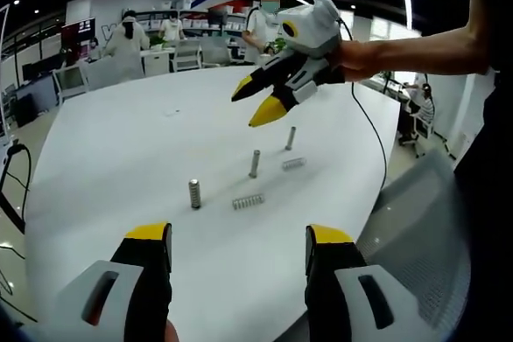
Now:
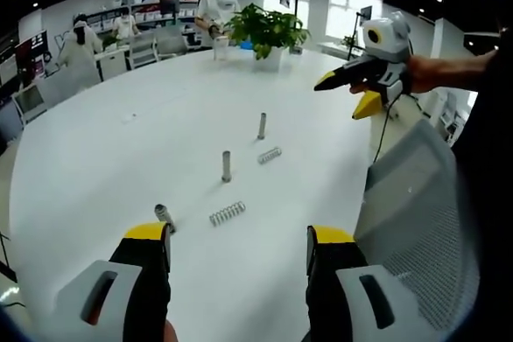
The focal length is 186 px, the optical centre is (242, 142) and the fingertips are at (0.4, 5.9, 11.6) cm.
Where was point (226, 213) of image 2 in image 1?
[247, 201]
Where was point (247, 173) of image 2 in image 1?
[271, 174]
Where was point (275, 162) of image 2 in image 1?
[298, 170]
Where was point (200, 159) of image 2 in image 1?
[232, 156]
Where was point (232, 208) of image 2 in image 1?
[253, 198]
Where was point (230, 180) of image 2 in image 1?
[256, 177]
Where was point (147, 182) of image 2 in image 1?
[177, 169]
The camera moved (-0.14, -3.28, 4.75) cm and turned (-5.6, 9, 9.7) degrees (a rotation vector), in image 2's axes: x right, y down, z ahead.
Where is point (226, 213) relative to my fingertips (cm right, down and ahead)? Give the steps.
In image 1: (247, 201)
Lens distortion: too large to triangulate
Estimated depth ≈ 24.7 cm
Right of the camera ≈ -2.2 cm
Down from the camera ≈ 10.1 cm
From the fingertips = (right, down, depth) − fingertips = (-2.2, 10.1, 24.7) − (0.4, 5.9, 11.6) = (-2.6, 4.2, 13.1) cm
Between the fingers? no
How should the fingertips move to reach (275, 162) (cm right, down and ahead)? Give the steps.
In image 1: (298, 170)
Lens distortion: small
Corrected for the turn = (298, 170) rotated by (5.6, -9, -9.7) degrees = (269, 144)
Parallax in y = 144 − 162 = -18 px
Pixels from centre = 144 − 142 = 2 px
Depth = (focal length × move down − pixels from centre × move ahead) / parallax = (186 × (-3.28) − 2 × 4.75) / (-18) = (-610.08 − 9.5) / (-18) = -619.58 / (-18) = 34.4 cm
Right of the camera = (x − centre x) × depth / focal length = (275 − 242) × 34.4 / 186 = 6.1 cm
Down from the camera = (y − centre y) × depth / focal length = (162 − 142) × 34.4 / 186 = 3.7 cm
From the fingertips = (right, down, depth) − fingertips = (6.1, 3.7, 34.4) − (0.4, 5.9, 11.6) = (5.7, -2.2, 22.8) cm
Between the fingers? no
